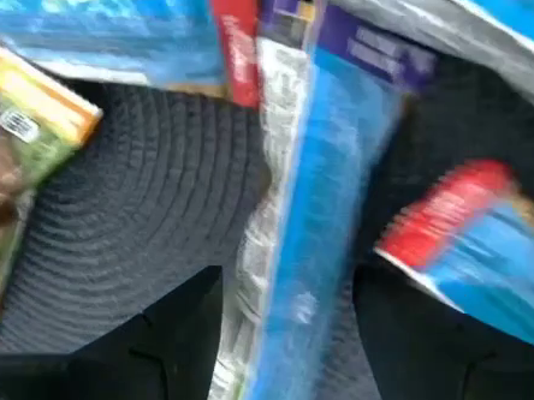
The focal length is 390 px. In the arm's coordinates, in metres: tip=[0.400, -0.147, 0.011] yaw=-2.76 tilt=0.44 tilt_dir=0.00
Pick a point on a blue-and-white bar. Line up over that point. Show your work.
Blue-and-white bar: at (301, 225)
Going straight down, the gripper lands at: (291, 284)
Gap right in the picture ~ 0.006 m
Gap up in the picture ~ 0.019 m
Picture right, in the arm's axes = (cos(yaw), sin(yaw)) = (cos(-2.76), sin(-2.76)) = (-0.928, -0.372)
Picture up, in the arm's axes = (-sin(yaw), cos(yaw)) = (0.372, -0.928)
Move = gap right * picture right + gap up * picture up = 0.006 * (-0.928, -0.372) + 0.019 * (0.372, -0.928) = (0.001, -0.020) m
New position = tip + move = (0.400, -0.147) + (0.001, -0.020) = (0.401, -0.167) m
Length of the move = sqrt(0.001**2 + (-0.020)**2) = 0.02002 m
Lined up already (within 0.02 m)? 0.02002 >= 0.02, so no
